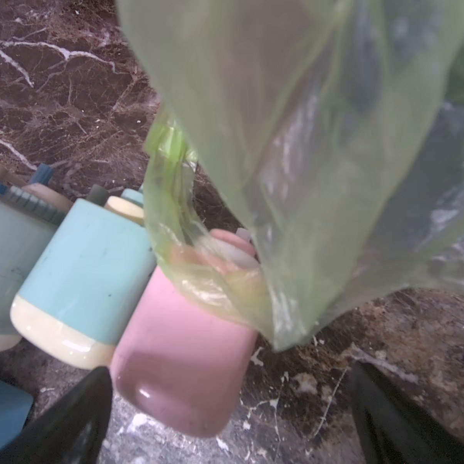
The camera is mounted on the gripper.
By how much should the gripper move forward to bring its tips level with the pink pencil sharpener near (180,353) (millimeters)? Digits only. 9
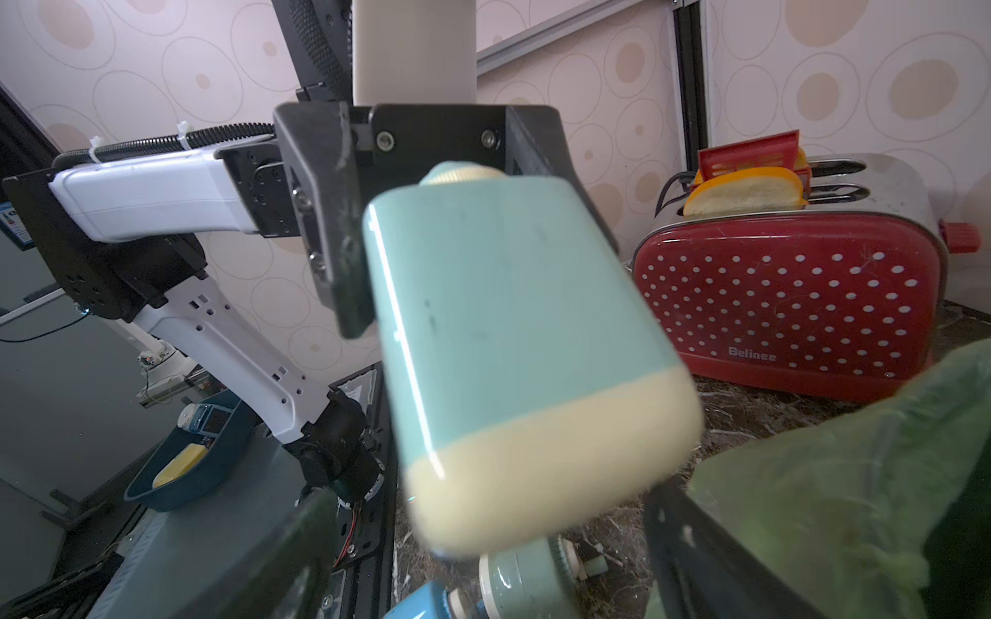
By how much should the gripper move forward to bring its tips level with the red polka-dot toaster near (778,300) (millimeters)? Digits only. 247
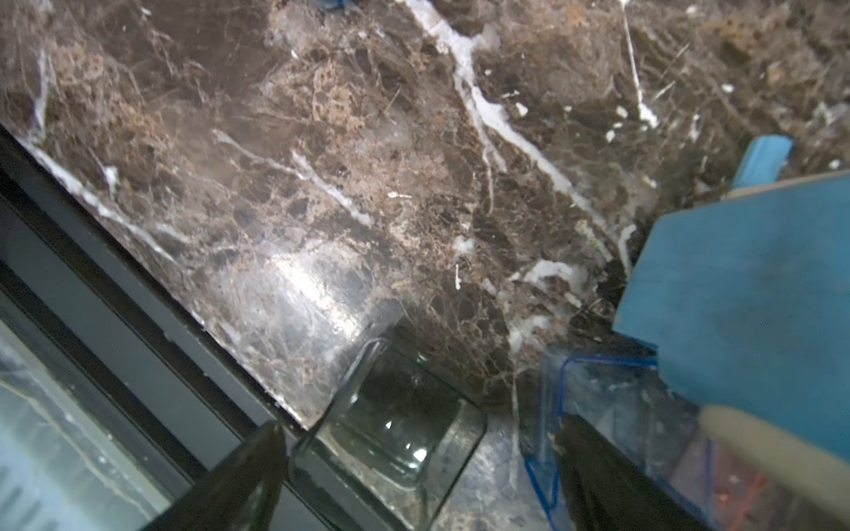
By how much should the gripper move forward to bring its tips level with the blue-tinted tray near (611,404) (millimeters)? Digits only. 26
